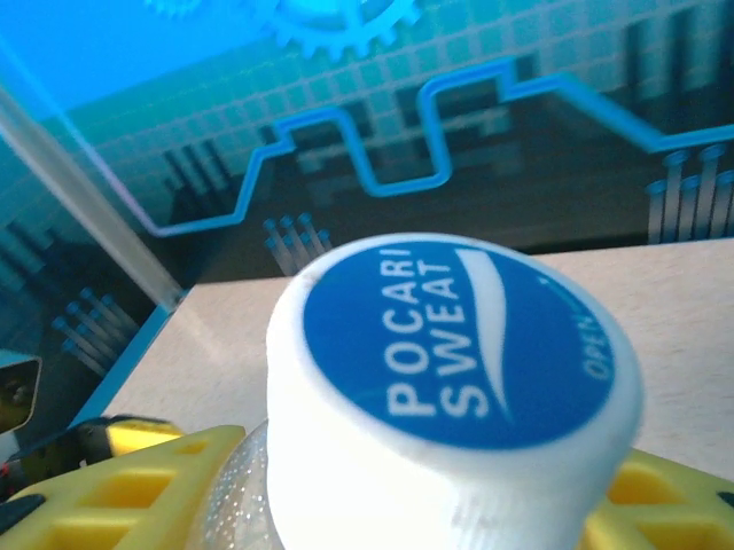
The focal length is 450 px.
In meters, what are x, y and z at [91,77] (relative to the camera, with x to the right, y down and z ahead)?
(-0.423, -0.309, 0.677)

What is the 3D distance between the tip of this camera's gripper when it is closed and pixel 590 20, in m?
0.547

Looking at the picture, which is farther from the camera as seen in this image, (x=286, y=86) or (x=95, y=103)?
(x=95, y=103)

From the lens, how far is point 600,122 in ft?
1.781

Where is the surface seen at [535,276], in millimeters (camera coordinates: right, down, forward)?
(26, 0, 71)

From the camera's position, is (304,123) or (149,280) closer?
(304,123)

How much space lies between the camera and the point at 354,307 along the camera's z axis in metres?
0.061

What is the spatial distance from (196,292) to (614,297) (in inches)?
30.73

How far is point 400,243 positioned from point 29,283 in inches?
35.25

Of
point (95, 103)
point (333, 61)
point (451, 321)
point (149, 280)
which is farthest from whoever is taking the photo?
point (149, 280)

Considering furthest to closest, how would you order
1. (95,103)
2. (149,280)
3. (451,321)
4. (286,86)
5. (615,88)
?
1. (149,280)
2. (95,103)
3. (286,86)
4. (615,88)
5. (451,321)

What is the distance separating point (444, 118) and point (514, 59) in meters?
0.109

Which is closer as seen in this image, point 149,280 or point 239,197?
point 239,197

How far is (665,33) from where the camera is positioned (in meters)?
0.466

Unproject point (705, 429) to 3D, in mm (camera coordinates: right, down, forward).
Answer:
(330, 146, 435)

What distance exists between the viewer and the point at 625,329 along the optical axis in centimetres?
54.4

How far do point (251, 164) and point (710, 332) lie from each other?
2.165 ft

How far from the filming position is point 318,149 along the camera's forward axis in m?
0.667

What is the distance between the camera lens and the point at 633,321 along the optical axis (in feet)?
1.797

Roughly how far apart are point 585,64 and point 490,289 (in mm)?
552

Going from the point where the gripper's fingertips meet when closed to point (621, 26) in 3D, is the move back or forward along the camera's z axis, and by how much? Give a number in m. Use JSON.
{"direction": "forward", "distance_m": 0.379}

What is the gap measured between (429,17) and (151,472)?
1.850ft

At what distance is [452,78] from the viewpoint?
55.2cm

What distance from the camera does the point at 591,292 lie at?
1.974 ft

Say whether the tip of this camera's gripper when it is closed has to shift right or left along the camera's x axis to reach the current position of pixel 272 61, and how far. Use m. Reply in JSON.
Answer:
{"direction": "left", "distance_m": 0.129}

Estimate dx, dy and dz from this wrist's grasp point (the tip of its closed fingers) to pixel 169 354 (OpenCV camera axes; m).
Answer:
(-0.371, 0.104, 0.734)

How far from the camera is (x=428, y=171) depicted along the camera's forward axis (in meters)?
0.647
